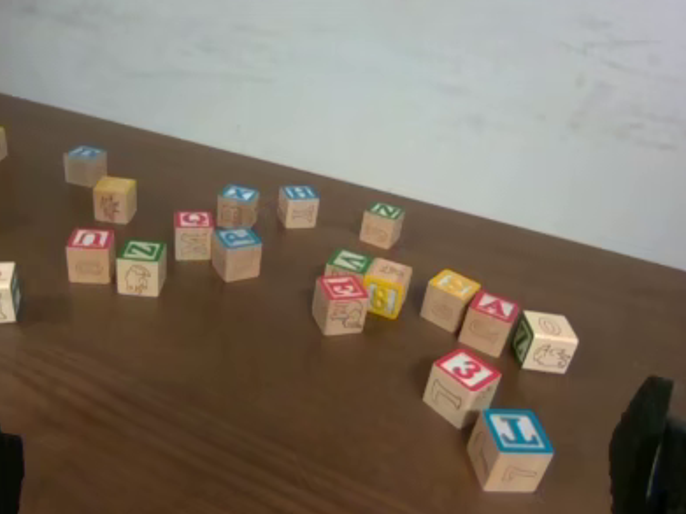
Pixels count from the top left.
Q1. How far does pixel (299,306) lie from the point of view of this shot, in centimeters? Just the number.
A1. 43.0

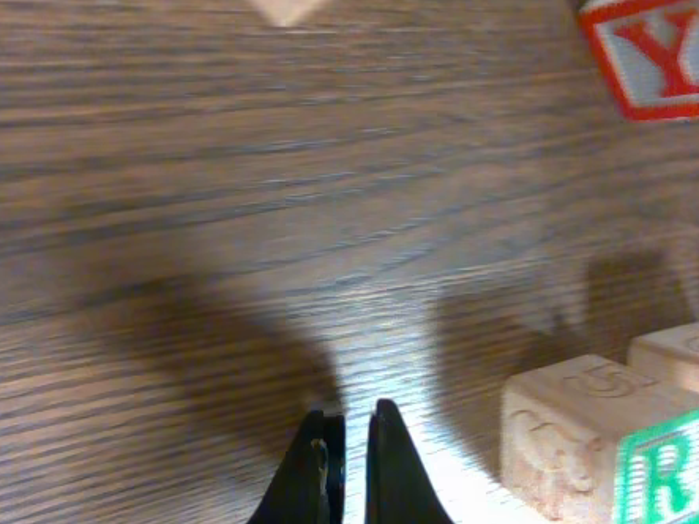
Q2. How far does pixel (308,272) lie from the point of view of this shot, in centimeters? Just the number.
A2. 9.8

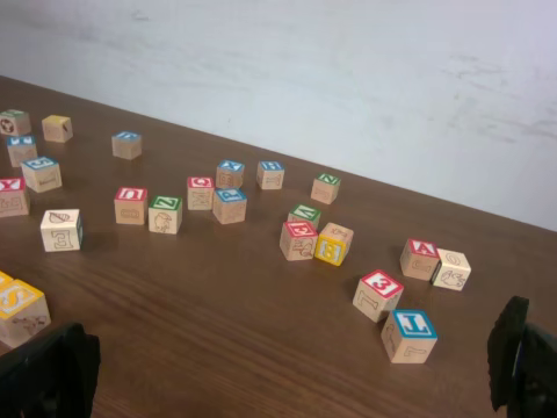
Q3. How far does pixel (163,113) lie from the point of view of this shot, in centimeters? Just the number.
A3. 71.0

